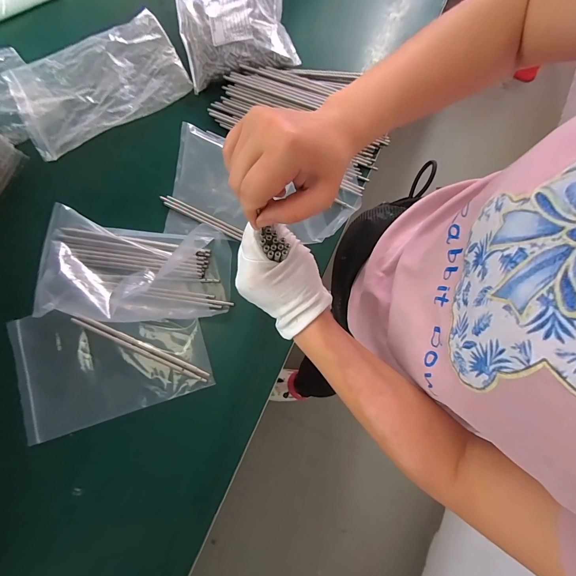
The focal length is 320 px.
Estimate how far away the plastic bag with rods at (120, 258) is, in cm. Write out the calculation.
Edges: (40, 260), (229, 273)
True size ≈ 30.4 cm
Size in pixels = √((229 − 40)² + (273 − 260)²) = 189 px
Depth = focal length × true size ÷ size in pixels = 320 × 30.4 ÷ 189 = 51.5 cm
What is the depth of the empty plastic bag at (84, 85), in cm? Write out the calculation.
Edges: (0, 111), (164, 32)
True size ≈ 32.8 cm
Size in pixels = √((164 − 0)² + (111 − 32)²) = 182 px
Depth = focal length × true size ÷ size in pixels = 320 × 32.8 ÷ 182 = 57.7 cm
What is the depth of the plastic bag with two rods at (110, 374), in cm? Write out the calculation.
Edges: (18, 386), (204, 340)
True size ≈ 30.1 cm
Size in pixels = √((204 − 18)² + (386 − 340)²) = 192 px
Depth = focal length × true size ÷ size in pixels = 320 × 30.1 ÷ 192 = 50.2 cm
